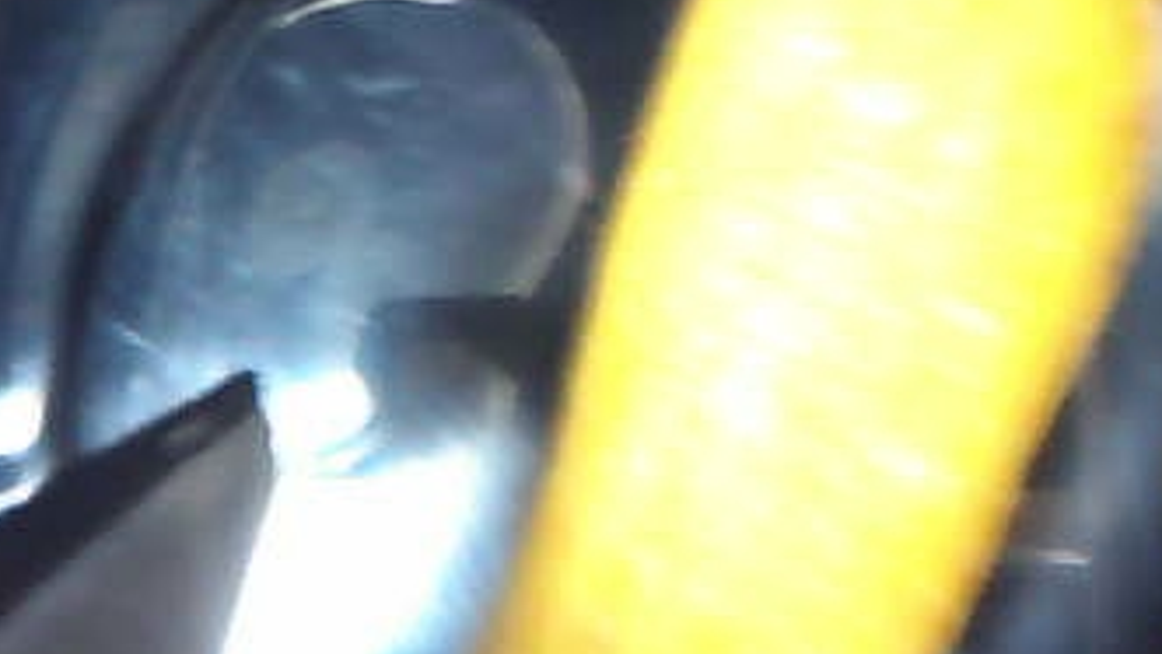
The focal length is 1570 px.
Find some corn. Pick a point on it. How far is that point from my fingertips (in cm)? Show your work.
Where the fingertips would meet: at (726, 410), depth ≈ 13.4 cm
Corn: at (806, 358), depth ≈ 10.8 cm
Forward = object depth - fingertip depth = 10.8 - 13.4 = -2.6 cm
Right of the fingertips ≈ 0.6 cm
Down from the fingertips ≈ -0.9 cm
Total distance = √(forward² + right² + down²) = √((-2.6)² + 0.6² + (-0.9)²) = 2.8 cm
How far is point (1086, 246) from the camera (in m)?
0.111
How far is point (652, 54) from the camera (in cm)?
16.0
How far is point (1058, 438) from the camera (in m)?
0.121
